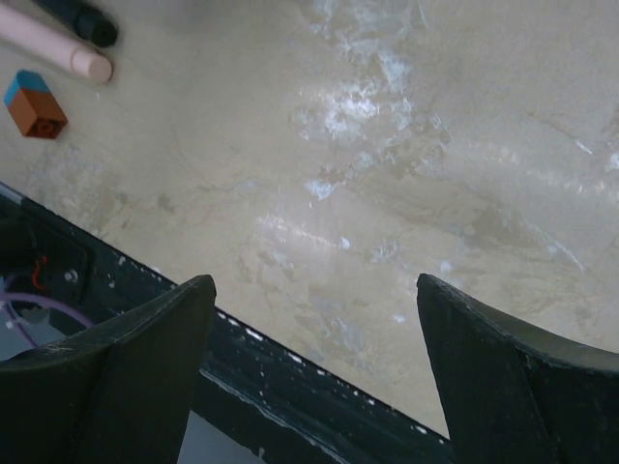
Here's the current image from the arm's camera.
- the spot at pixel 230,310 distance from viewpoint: 0.350 m
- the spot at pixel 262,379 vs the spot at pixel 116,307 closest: the spot at pixel 262,379
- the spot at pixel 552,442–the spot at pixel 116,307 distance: 0.425 m
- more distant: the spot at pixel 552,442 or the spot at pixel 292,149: the spot at pixel 292,149
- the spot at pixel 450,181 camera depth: 0.262 m
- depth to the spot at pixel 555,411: 0.062 m
